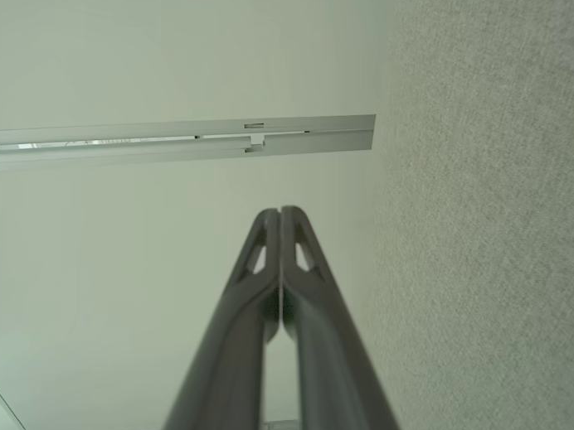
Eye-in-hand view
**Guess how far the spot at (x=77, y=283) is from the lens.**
931 mm

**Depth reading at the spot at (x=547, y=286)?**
179 mm

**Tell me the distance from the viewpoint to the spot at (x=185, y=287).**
972 mm

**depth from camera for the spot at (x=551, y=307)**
178 mm

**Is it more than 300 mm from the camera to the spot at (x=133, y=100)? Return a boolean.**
true

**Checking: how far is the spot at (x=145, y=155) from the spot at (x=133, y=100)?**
107 mm

